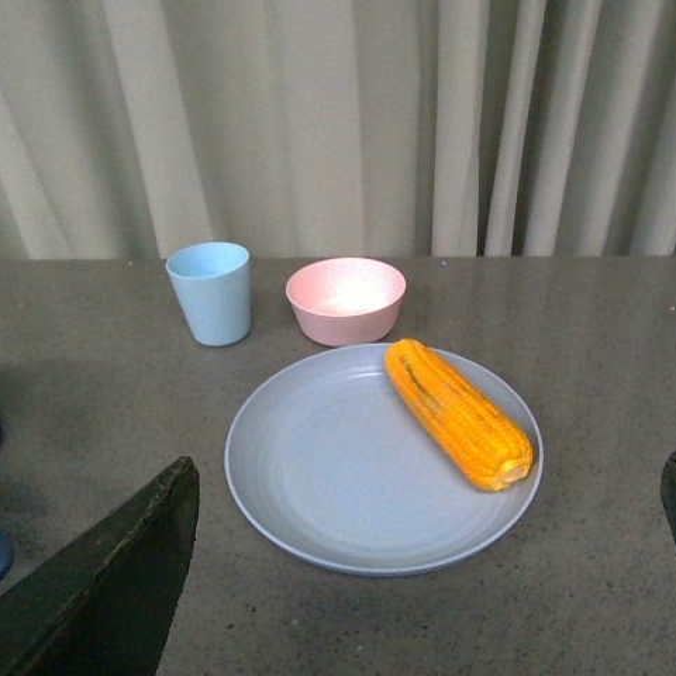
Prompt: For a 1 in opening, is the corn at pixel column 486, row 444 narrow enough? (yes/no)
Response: no

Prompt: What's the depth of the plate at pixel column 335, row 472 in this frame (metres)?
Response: Roughly 0.408 m from the viewpoint.

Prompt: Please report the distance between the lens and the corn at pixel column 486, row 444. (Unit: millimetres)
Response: Roughly 375 mm from the viewpoint.

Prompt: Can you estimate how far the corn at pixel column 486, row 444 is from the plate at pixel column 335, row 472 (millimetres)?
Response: Around 112 mm, point to point.

